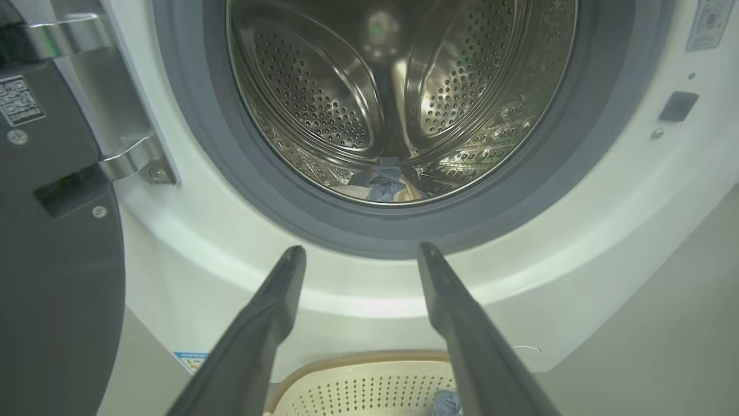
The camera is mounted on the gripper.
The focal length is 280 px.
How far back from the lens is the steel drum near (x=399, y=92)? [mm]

483 mm.

